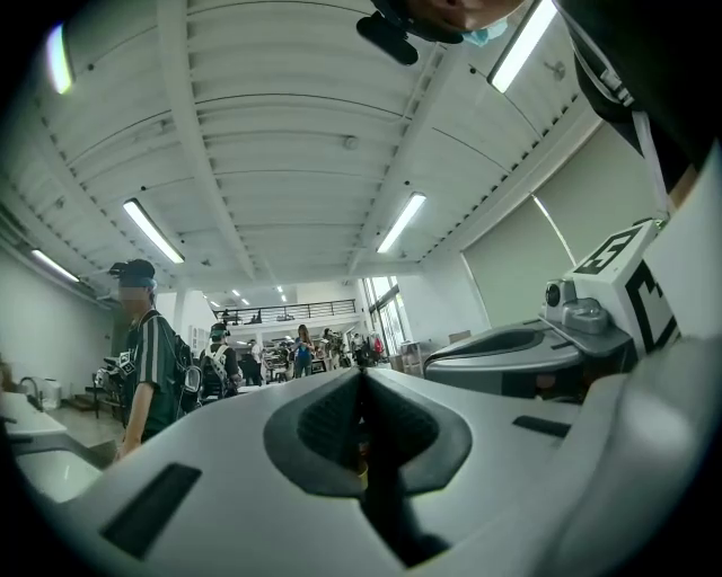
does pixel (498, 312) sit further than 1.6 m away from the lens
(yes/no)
Yes
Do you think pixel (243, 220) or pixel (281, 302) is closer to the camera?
Pixel (243, 220)
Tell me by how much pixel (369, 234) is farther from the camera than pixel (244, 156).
1.68 m
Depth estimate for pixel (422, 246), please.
4.08 m
